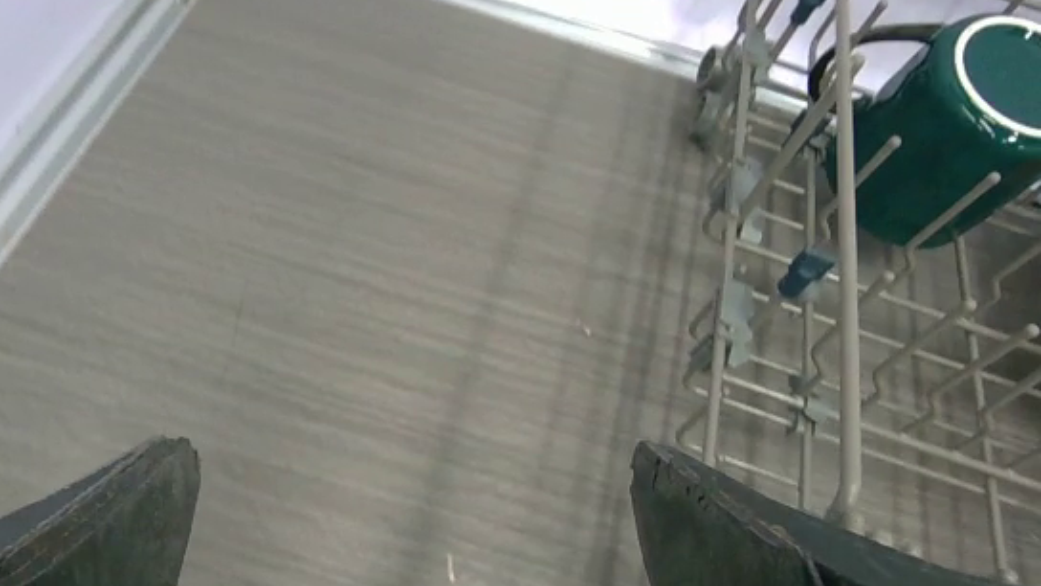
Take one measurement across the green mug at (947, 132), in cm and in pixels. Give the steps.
Actual size ≈ 11.1 cm
Edge pixels: (947, 25), (947, 242)
Apparent size = 242 - 25 = 217 px
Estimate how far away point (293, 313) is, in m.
0.362
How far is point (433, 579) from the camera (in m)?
0.309
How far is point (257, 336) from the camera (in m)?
0.353
